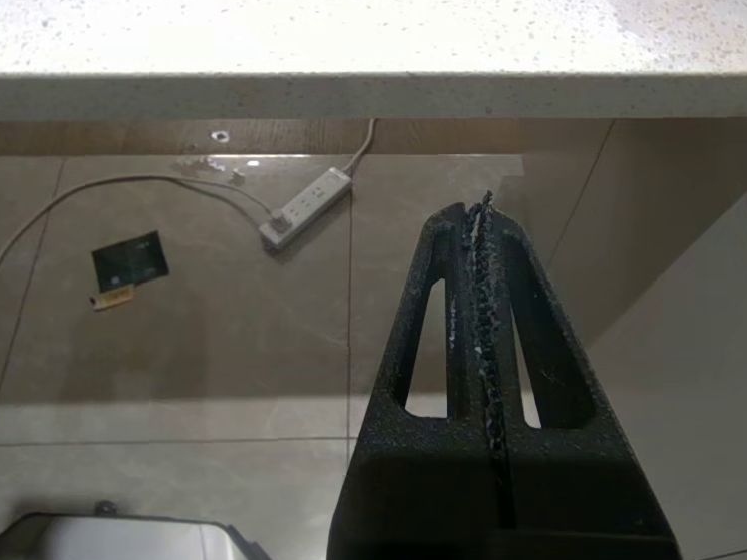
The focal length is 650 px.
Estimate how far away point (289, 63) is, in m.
0.358
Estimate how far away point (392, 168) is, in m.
1.386
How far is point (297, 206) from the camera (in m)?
1.277
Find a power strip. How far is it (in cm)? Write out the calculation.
Pixel: (297, 214)
Edges: (263, 242), (344, 173)
Span in the image = √((344 − 263)² + (242 − 173)²) = 106 px
True span ≈ 22.1 cm
Distance = focal length × true span ÷ span in the image = 650 × 22.1 ÷ 106 = 135.5 cm
